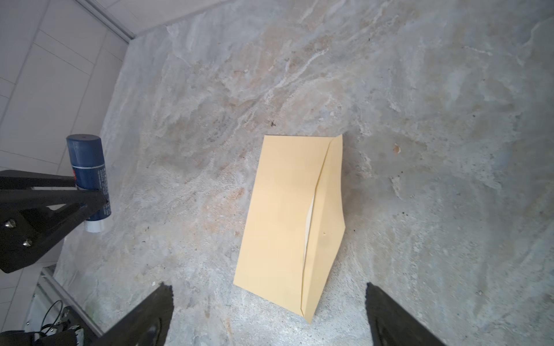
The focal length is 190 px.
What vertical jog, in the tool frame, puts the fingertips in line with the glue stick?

up: 15 millimeters

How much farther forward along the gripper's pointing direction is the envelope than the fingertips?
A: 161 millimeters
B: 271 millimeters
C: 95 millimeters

A

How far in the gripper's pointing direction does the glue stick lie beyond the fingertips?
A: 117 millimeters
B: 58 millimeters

A

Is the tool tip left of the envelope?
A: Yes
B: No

A

